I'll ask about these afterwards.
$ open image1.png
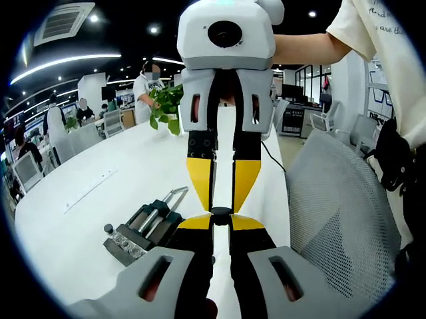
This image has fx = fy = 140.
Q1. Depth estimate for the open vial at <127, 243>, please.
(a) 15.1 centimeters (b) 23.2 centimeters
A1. a

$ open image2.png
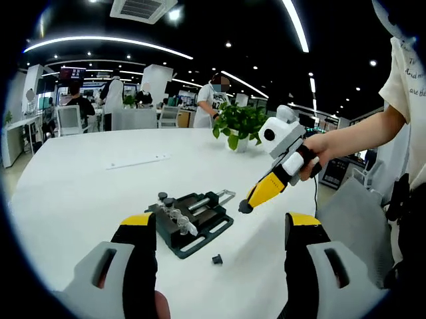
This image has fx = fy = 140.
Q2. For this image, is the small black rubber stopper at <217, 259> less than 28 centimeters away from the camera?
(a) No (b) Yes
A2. b

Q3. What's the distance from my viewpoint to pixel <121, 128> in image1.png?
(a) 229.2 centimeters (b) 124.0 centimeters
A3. a

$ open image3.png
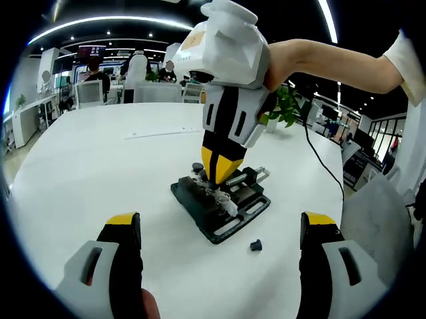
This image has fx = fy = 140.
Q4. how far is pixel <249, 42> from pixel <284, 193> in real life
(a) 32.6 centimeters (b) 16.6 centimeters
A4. a

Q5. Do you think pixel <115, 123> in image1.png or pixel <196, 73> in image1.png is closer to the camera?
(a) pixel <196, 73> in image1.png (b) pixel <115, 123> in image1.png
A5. a

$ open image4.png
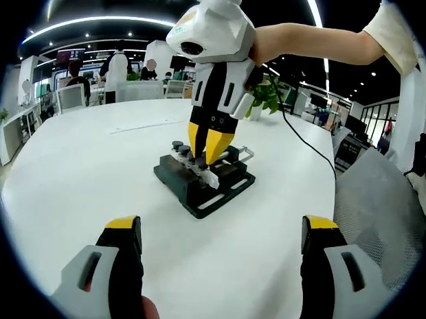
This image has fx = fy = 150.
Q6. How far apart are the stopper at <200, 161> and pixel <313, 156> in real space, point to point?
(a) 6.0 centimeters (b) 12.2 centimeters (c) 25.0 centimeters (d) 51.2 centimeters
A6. d

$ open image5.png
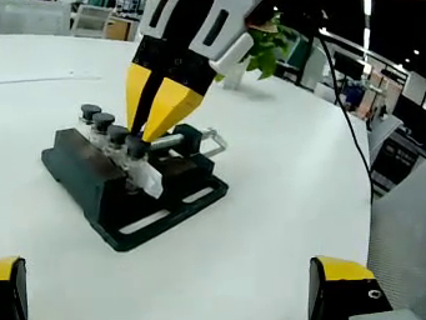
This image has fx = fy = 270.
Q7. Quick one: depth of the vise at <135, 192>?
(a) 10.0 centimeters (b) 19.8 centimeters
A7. b

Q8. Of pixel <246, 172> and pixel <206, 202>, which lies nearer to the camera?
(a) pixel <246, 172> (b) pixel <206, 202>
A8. b

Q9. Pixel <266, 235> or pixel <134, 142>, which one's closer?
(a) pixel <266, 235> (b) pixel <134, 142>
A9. b

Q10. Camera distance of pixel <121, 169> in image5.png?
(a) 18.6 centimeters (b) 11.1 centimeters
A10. a

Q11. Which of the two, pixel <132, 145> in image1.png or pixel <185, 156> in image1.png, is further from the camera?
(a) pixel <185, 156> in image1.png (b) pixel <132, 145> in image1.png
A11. b

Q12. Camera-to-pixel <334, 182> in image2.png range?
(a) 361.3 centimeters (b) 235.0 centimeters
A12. b

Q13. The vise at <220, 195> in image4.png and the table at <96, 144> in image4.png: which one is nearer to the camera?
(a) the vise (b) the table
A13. a

